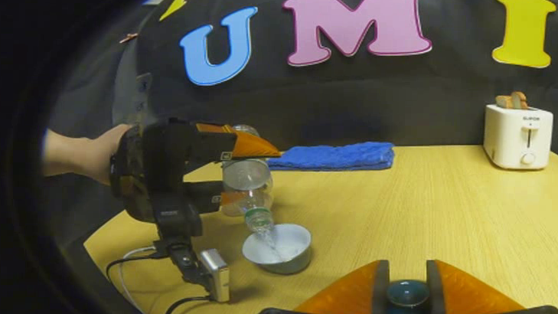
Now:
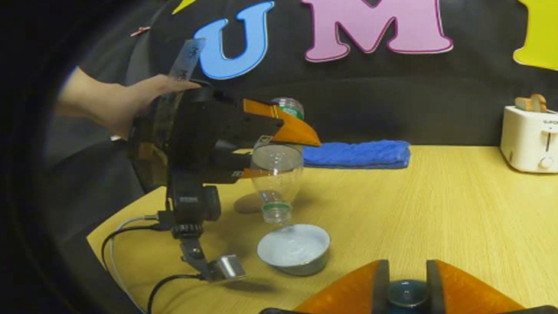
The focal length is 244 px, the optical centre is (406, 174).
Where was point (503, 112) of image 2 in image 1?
[484, 111]
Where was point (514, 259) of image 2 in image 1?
[497, 254]
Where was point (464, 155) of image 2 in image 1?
[447, 154]
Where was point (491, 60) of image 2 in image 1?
[470, 60]
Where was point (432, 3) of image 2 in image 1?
[411, 5]
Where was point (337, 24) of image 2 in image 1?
[319, 28]
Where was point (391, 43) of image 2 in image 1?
[371, 45]
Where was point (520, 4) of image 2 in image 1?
[499, 3]
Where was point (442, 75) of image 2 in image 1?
[422, 76]
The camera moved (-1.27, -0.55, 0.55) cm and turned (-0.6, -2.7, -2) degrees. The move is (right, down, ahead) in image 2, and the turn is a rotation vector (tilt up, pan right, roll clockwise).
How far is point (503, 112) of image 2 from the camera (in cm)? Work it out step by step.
Same point in image 1: (484, 111)
Lens distortion: too large to triangulate
Depth by eye ≈ 63.7 cm
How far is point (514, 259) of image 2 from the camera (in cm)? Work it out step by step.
Same point in image 1: (497, 254)
Lens distortion: too large to triangulate
Depth by eye ≈ 26.9 cm
